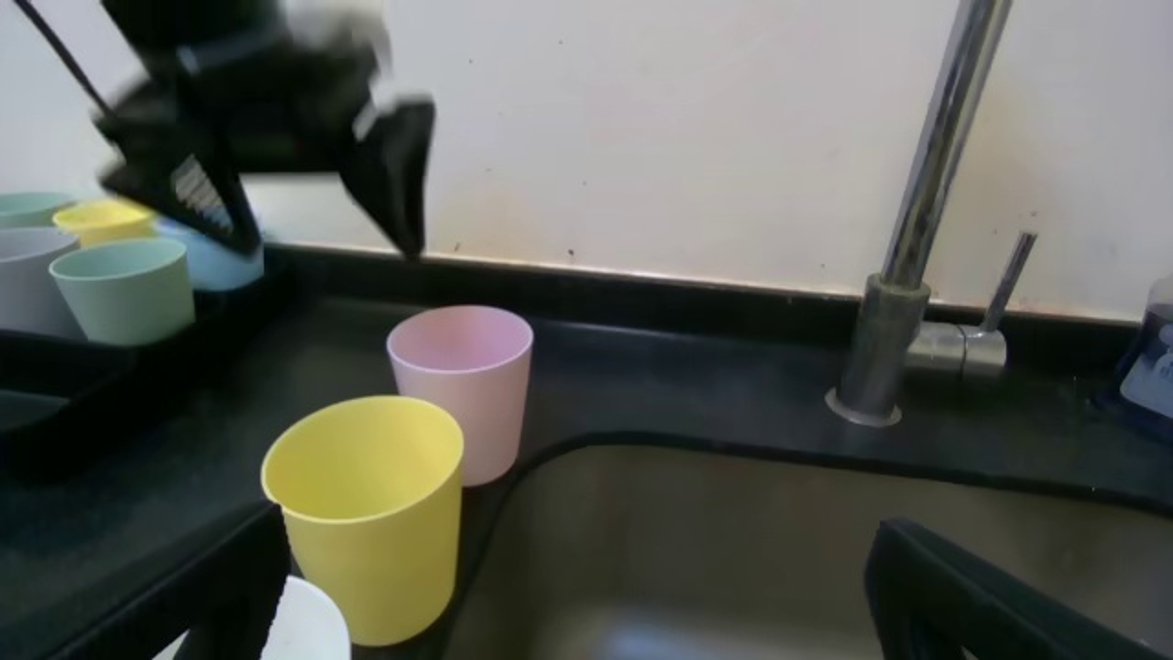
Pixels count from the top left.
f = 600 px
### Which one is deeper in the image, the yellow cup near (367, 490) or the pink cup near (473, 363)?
The pink cup.

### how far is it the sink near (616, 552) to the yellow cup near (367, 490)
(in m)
0.134 m.

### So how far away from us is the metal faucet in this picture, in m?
0.372 m.

